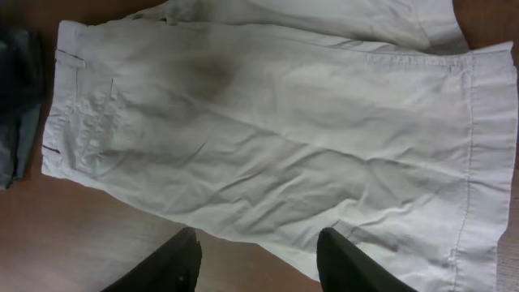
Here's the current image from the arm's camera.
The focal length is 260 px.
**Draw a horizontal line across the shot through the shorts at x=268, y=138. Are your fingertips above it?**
no

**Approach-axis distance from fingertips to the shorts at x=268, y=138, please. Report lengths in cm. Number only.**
21

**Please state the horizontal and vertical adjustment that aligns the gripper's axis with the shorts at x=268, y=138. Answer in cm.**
1 to the right and 5 down

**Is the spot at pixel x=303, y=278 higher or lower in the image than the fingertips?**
lower

